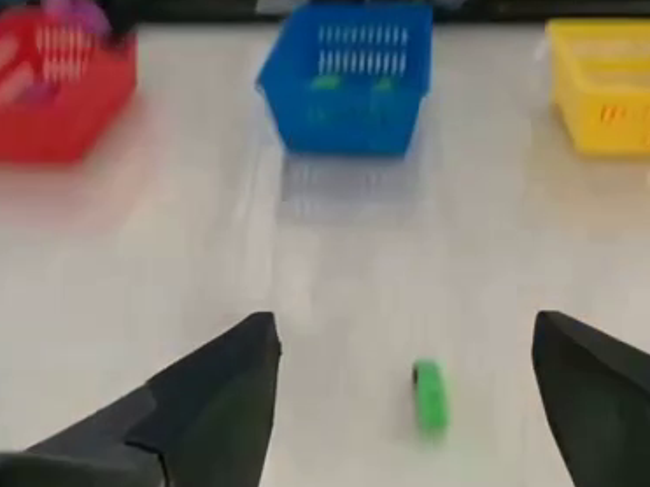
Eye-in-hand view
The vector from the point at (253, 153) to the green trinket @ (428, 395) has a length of 23.9 cm.
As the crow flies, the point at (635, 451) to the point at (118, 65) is 46.7 cm.
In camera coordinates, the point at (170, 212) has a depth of 37.5 cm.
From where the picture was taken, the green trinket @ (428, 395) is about 25.2 cm away.
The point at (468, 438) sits 24.7 cm from the camera.
